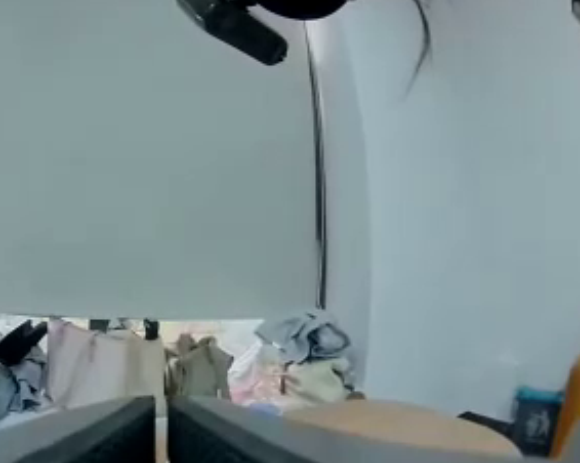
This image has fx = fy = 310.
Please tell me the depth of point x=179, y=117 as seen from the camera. Around 1065 mm.
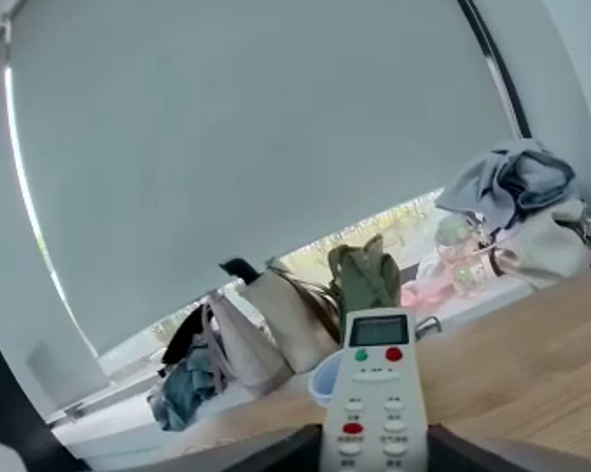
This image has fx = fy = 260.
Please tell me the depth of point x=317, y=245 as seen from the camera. Around 773 mm.
